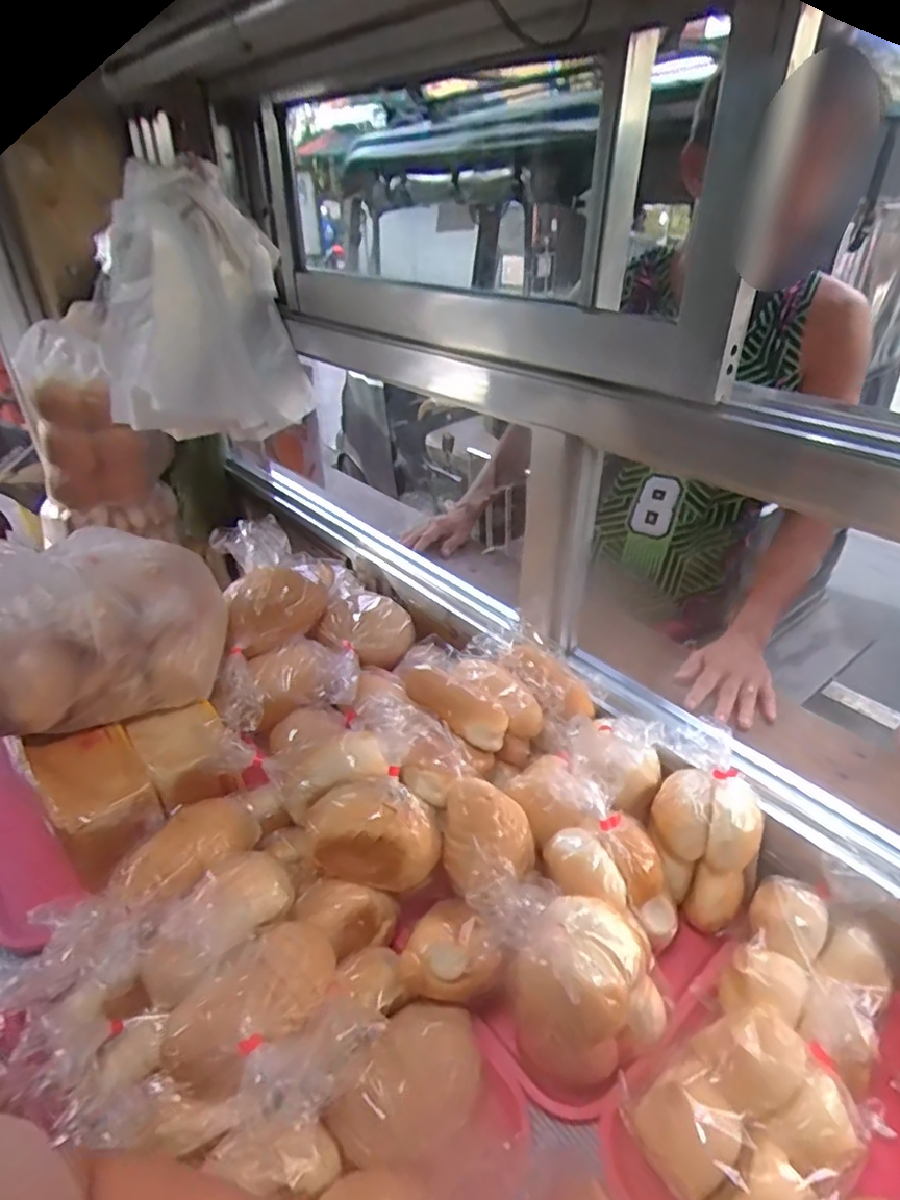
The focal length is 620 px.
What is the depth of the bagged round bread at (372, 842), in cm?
57.6
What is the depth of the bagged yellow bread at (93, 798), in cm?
65.6
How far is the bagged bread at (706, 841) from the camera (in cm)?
60.3
